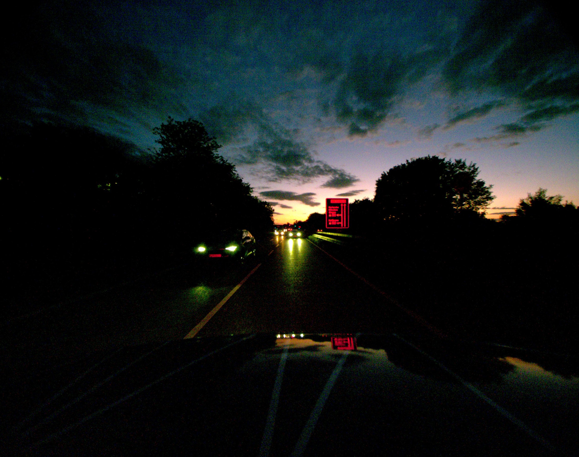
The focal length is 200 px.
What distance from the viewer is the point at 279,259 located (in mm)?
11364

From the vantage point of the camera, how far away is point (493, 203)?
2313 cm

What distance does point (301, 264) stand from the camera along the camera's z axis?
951 cm

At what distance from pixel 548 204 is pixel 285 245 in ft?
98.2

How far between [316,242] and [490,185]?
21954 millimetres

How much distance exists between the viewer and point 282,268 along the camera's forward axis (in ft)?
28.7

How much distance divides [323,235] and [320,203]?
3.67 metres

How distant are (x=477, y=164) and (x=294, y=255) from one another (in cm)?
2711

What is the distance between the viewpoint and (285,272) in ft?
26.0

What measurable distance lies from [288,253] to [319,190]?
10.6 metres

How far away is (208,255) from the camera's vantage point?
8219 mm

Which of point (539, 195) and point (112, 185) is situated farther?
point (112, 185)

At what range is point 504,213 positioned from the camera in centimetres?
7156

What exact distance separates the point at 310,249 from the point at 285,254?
294cm

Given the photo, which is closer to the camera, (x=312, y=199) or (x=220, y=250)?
(x=220, y=250)

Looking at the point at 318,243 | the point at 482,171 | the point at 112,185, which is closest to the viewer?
the point at 318,243

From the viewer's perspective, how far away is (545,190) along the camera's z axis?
78.0 feet

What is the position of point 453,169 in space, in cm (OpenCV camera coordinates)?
(2112, -792, 2637)

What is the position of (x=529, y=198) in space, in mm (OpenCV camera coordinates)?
(29712, -4061, 25289)

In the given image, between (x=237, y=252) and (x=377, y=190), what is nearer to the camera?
(x=237, y=252)

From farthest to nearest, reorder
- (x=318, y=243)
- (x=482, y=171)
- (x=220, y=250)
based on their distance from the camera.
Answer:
(x=482, y=171)
(x=318, y=243)
(x=220, y=250)

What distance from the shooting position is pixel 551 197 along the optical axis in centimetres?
2469

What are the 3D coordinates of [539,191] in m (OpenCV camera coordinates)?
(30.69, -4.86, 25.12)
